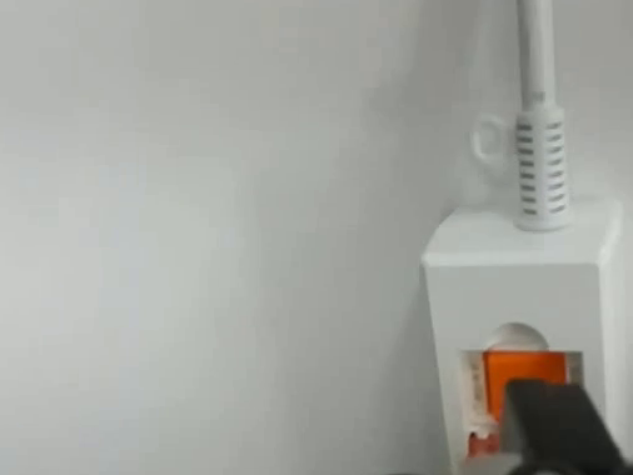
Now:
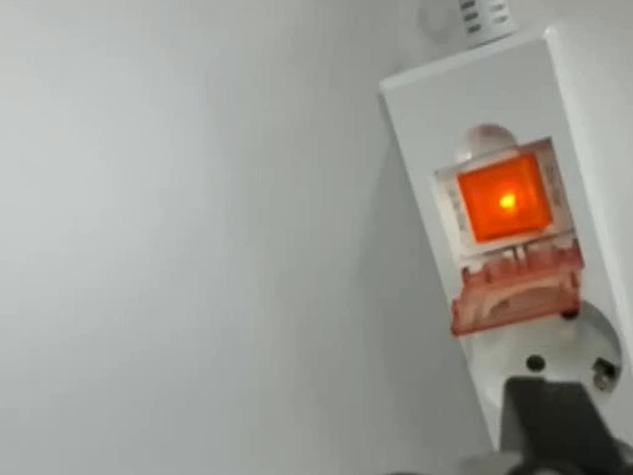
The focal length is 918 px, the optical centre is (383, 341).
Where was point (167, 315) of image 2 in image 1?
[112, 397]
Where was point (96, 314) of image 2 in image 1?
[47, 385]
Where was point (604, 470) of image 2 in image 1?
on the gripper
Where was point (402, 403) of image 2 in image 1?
out of view
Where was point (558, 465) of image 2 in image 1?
on the gripper
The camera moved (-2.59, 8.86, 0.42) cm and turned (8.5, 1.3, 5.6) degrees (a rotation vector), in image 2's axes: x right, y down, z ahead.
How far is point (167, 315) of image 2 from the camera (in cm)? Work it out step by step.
Match in image 1: (112, 397)
Lens distortion: small
Without the rotation = (112, 397) rotated by (-8.5, -1.3, -5.6) degrees = (97, 565)
Disparity in y = 565 - 315 = 250 px
Pixels from centre = 565 - 341 = 224 px
Depth = (focal length × move down - pixels from centre × move ahead) / disparity = (918 × 8.86 - 224 × 0.42) / 250 = (8133.48 - 94.08) / 250 = 8039.4 / 250 = 32.2 cm
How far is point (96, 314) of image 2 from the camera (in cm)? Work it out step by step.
Match in image 1: (47, 385)
Lens distortion: small
Without the rotation = (47, 385) rotated by (-8.5, -1.3, -5.6) degrees = (29, 559)
Disparity in y = 559 - 314 = 245 px
Pixels from centre = 559 - 341 = 218 px
Depth = (focal length × move down - pixels from centre × move ahead) / disparity = (918 × 8.86 - 218 × 0.42) / 245 = (8133.48 - 91.56) / 245 = 8041.92 / 245 = 32.8 cm
